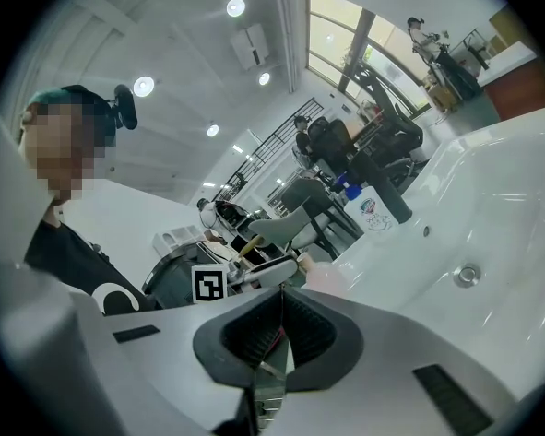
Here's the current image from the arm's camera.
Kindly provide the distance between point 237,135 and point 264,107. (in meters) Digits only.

1.80

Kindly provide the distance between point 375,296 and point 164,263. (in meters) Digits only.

1.17

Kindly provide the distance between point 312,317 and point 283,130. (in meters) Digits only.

6.83

